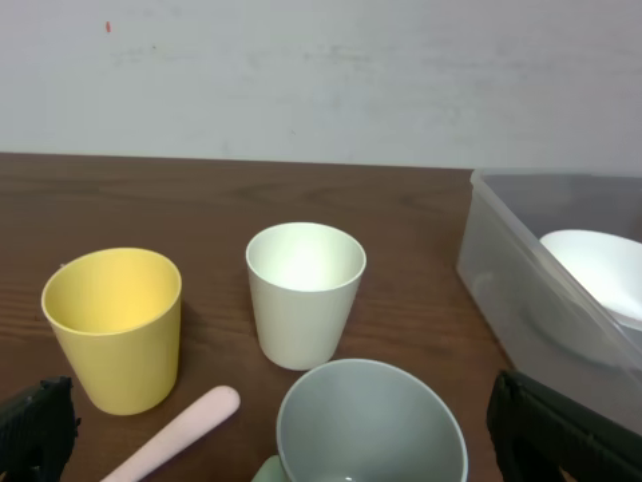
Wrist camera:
[INFO] gripper-frame in-plane TCP move to the grey-blue cup (centimetres; use signs: + is right and down): +4.8, +10.7
[INFO] gripper advance needed to reach the grey-blue cup (centimetres): 8.5
[INFO] lateral correction for the container @ <639, 390>: right
